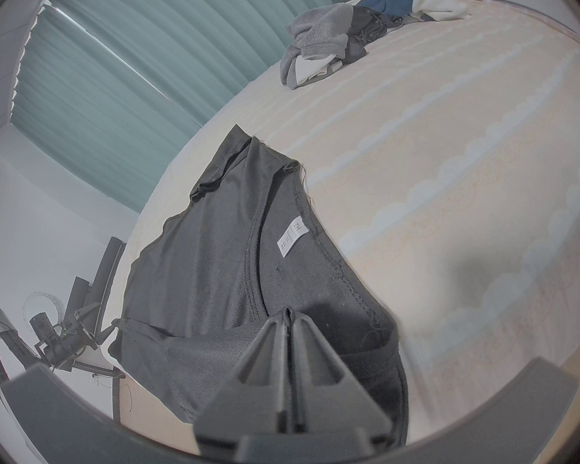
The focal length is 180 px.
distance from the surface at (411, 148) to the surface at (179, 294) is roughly 306 mm
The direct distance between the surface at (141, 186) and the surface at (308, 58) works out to 2483 mm.
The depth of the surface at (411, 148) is 120 mm.
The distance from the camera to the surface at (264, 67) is 1121 mm.
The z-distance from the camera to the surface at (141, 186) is 1818 mm.
